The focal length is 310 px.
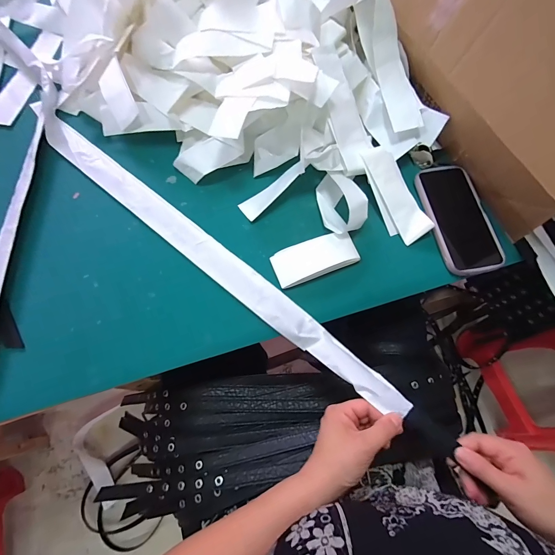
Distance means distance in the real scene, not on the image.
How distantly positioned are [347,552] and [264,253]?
321mm

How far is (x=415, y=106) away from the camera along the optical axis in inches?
18.50

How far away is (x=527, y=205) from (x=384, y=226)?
0.176 metres

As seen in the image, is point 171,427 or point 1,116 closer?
point 171,427

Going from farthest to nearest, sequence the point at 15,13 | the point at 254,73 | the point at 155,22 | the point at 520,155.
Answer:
1. the point at 15,13
2. the point at 155,22
3. the point at 254,73
4. the point at 520,155

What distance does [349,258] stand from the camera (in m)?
0.427

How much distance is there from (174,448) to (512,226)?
22.33 inches

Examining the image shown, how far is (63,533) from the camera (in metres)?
0.917

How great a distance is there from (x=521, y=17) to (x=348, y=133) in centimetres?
21.9

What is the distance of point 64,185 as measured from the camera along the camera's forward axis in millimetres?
472

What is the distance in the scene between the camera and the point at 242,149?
0.471 metres

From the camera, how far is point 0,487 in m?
0.860

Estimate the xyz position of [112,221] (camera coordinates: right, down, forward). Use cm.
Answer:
(-23.6, -8.0, 44.9)

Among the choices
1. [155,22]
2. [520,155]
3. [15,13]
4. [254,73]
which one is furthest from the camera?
[15,13]

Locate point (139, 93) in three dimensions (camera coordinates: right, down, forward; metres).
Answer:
(-0.212, -0.284, 0.484)

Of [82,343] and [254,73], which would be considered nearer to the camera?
[82,343]

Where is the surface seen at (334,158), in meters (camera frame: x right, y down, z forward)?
(0.082, -0.171, 0.452)

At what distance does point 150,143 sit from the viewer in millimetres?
502

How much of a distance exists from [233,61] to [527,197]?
1.478 feet

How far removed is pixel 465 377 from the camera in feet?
3.576

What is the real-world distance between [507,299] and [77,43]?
1053 millimetres

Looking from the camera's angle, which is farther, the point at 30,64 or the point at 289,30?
the point at 30,64

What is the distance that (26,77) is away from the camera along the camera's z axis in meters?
0.549
